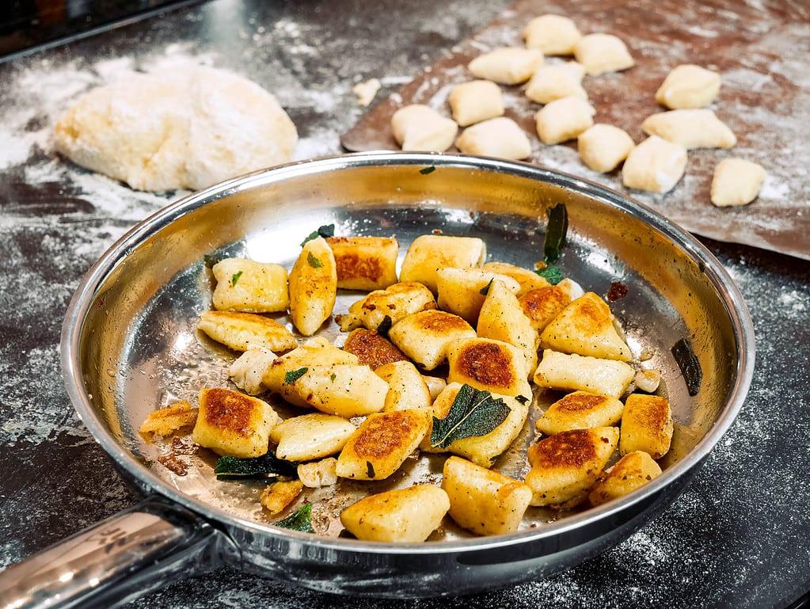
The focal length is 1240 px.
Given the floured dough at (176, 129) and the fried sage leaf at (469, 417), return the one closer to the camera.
The fried sage leaf is in front.
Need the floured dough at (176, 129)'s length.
Roughly 13.2 centimeters.
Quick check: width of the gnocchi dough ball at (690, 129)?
Probably around 2.4 centimeters.
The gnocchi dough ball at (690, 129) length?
5.4 centimeters, roughly.
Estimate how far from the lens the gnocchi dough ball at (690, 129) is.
71.0 centimeters.
